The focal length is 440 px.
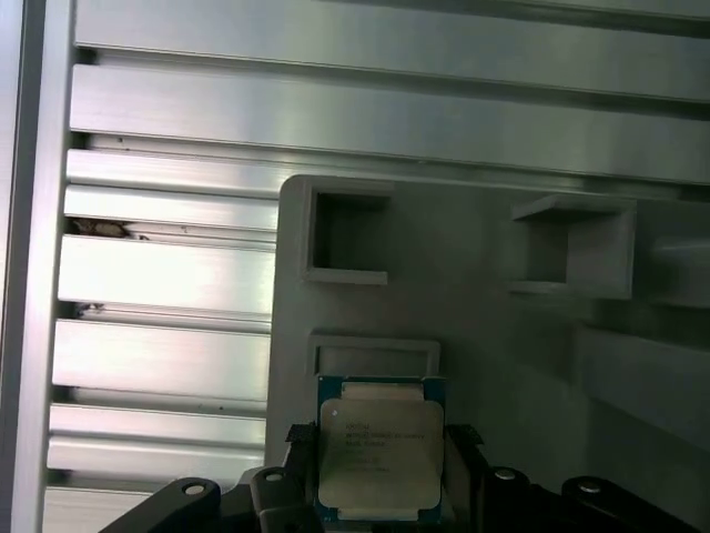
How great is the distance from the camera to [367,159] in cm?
20.7

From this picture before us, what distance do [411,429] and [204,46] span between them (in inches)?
7.49

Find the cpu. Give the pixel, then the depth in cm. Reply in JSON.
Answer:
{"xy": [382, 451], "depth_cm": 14.5}

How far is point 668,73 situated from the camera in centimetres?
21.0

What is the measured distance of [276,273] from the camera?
0.657ft

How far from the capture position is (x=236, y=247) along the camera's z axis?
0.676 ft

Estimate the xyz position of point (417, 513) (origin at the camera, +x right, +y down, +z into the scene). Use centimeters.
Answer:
(2.1, 8.2, 14.7)

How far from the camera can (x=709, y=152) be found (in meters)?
0.211

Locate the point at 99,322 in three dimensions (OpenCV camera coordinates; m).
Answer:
(-0.120, 0.024, 0.204)

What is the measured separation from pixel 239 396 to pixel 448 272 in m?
0.114

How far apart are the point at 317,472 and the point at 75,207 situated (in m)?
0.163

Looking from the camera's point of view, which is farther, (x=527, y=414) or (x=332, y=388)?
(x=527, y=414)

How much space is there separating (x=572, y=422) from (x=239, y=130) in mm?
208

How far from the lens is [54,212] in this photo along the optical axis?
20.2cm

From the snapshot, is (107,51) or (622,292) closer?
(622,292)

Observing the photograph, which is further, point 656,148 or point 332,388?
point 656,148

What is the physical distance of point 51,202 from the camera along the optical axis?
0.664 feet

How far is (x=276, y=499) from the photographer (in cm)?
9.6
